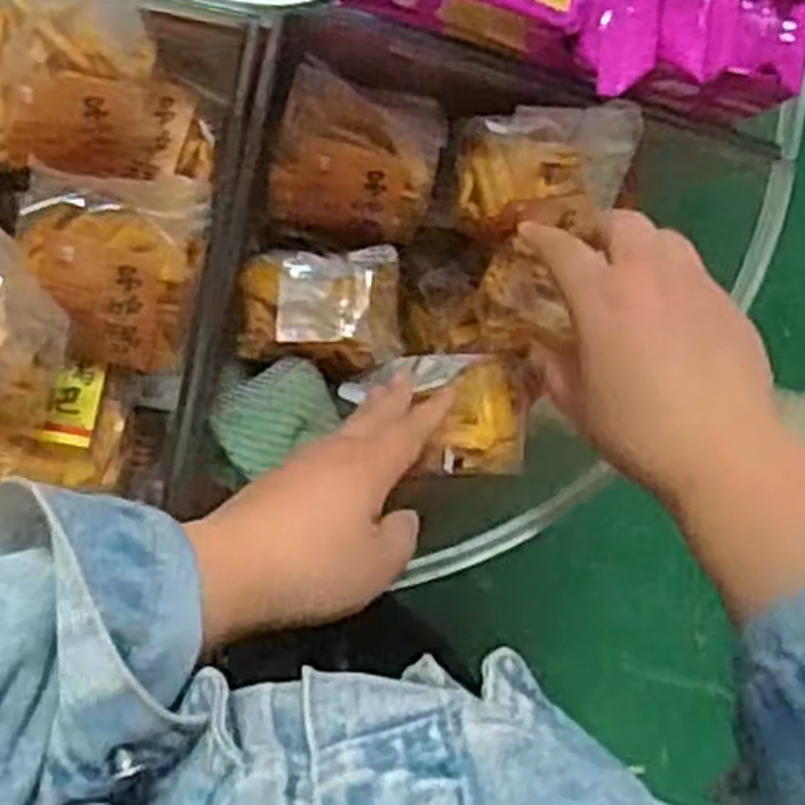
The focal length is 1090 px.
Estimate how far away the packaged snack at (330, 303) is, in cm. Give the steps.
Opposite edges: (240, 311), (400, 311)
Real span ≈ 8.5 cm
Apparent span = 400 − 240 = 160 px
Distance from the camera = focal length × real span / apparent span = 1090 × 8.5 / 160 = 57.9 cm
